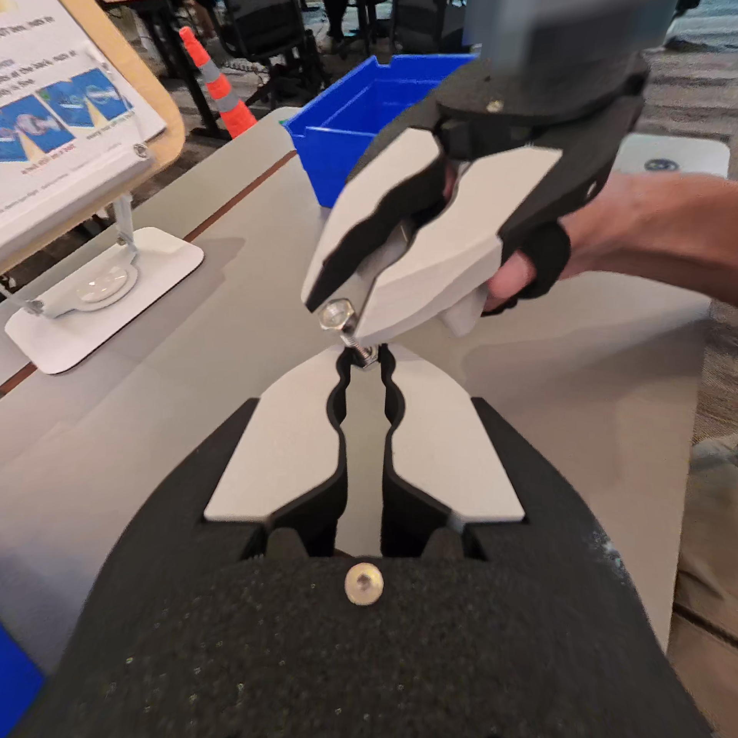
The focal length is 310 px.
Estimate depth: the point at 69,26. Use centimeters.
27.1 centimetres.

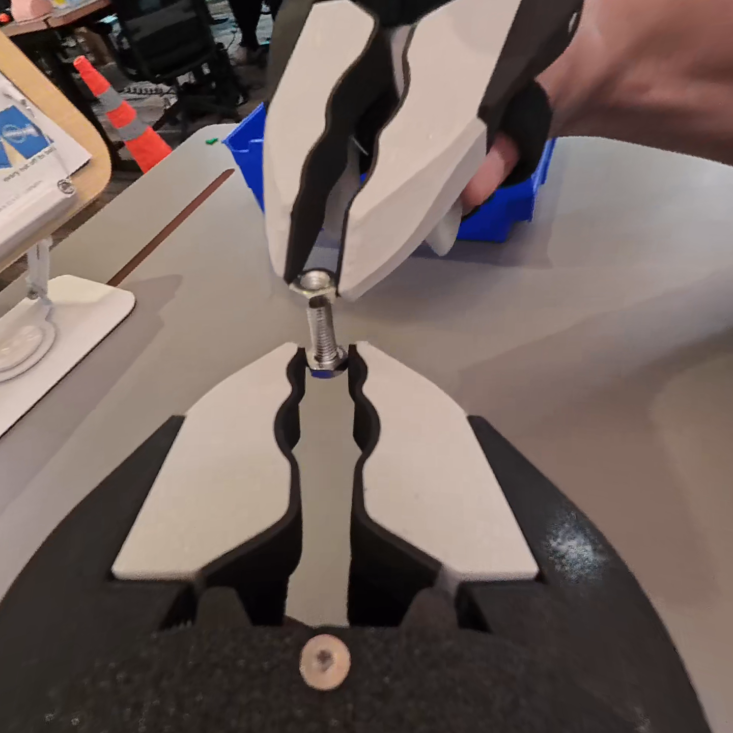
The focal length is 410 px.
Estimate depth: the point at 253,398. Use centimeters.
9.7 centimetres.

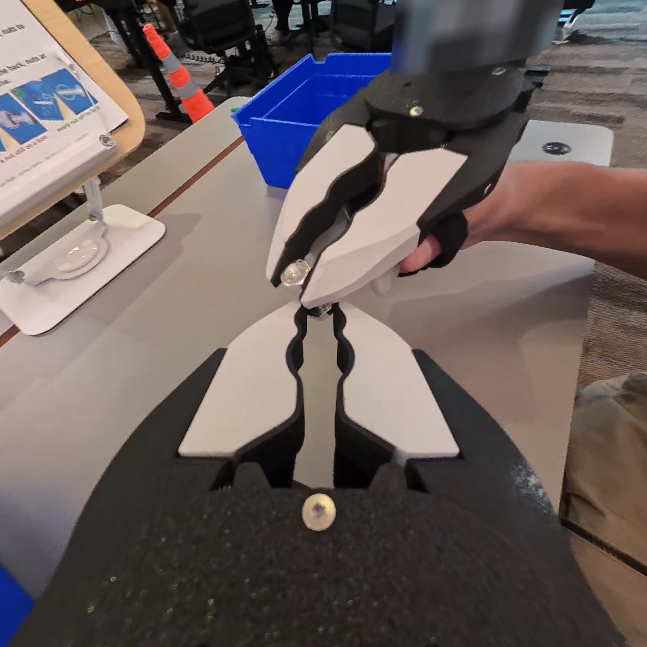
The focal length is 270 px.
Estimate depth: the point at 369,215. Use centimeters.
11.5 centimetres.

